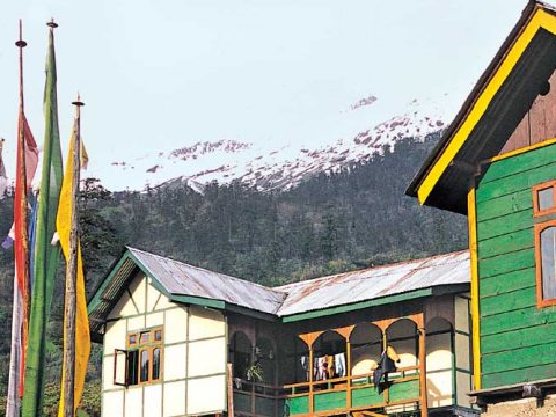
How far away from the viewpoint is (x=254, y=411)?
3509 centimetres

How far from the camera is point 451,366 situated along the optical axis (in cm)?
3283

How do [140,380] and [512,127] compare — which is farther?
[140,380]

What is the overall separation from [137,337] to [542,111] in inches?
752

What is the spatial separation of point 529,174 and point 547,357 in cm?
291

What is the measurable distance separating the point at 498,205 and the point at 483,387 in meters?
2.85

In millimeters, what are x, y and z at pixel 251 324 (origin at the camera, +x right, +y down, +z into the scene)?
(-719, 3209, 35837)

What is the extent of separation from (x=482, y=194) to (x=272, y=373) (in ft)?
54.6

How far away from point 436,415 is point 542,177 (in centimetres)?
1440

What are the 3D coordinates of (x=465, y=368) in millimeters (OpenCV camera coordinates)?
(4732, 4059, 32996)

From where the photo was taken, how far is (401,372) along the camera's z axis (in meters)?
33.6

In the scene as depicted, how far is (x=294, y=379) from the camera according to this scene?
3633 cm

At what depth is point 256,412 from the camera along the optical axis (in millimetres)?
35120

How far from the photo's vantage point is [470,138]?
20.7m

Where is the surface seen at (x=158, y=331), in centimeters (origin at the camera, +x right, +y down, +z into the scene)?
(-336, 346, 3638)

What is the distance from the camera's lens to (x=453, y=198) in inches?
868

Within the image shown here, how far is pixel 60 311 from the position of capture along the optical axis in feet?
188

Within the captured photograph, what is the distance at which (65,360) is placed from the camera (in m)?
25.6

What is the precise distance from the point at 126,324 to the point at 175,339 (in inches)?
73.6

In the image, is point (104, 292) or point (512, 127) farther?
point (104, 292)

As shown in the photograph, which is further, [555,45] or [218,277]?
[218,277]
